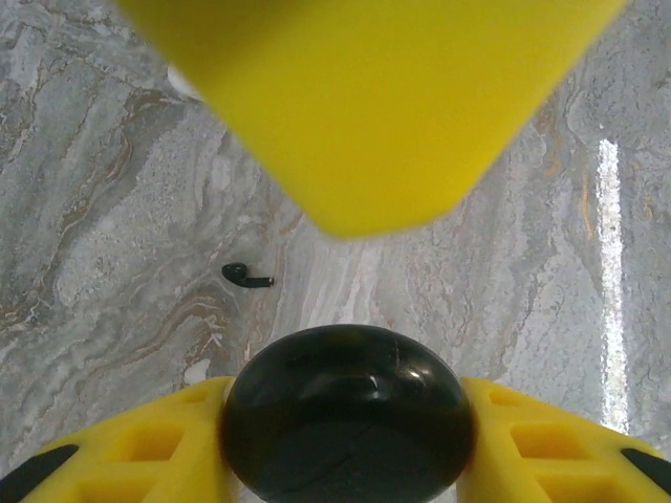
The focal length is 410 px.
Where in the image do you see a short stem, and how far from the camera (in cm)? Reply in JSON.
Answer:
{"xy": [246, 277], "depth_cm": 26.3}

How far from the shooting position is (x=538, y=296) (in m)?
0.22

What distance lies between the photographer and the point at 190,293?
0.27 metres

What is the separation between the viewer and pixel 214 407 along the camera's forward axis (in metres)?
0.08

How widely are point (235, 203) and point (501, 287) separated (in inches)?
6.75

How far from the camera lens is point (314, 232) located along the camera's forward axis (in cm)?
25.6

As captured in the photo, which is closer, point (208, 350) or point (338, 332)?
point (338, 332)

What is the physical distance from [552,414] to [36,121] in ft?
1.28

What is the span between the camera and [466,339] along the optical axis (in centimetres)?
22.8

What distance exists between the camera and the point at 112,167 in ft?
0.98

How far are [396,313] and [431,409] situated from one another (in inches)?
6.75

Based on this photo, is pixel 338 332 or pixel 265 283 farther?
pixel 265 283

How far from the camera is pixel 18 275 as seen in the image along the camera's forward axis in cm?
30.8

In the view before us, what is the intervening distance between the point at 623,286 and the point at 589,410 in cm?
6.7

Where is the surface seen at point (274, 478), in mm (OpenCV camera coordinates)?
(-10, 40, 72)

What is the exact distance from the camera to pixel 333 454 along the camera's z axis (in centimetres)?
6.9

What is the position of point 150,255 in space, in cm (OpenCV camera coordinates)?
(-12.6, 0.2, 28.2)

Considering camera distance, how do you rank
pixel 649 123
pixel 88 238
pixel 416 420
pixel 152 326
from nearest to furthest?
pixel 416 420, pixel 649 123, pixel 152 326, pixel 88 238
